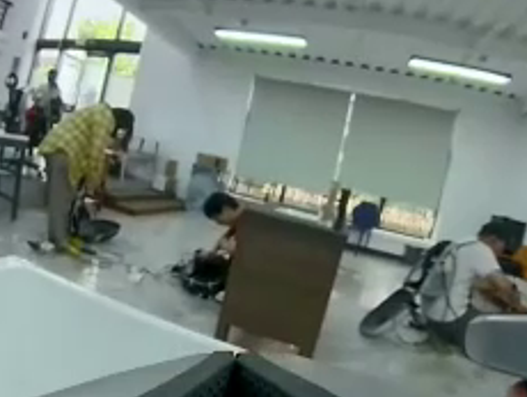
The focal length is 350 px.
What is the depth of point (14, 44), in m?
5.10
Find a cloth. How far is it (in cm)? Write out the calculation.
Location: (88, 131)
Edge pixels: (66, 166), (113, 119)
Size in pixels = √((113 - 66)² + (166 - 119)²) = 66 px
Actual size ≈ 46.0 cm
Distance = focal length · actual size / size in pixels = 350 · 46.0 / 66 = 243.9 cm
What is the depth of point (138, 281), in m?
2.31
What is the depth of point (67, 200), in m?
2.36
